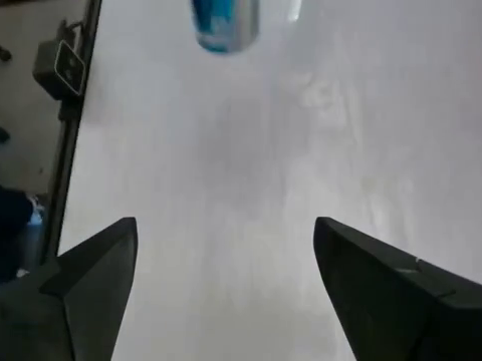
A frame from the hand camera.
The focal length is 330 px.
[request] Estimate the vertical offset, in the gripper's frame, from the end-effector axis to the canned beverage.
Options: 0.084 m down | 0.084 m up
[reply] 0.084 m up
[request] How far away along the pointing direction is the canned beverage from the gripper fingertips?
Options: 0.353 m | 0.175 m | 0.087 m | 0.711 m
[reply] 0.175 m
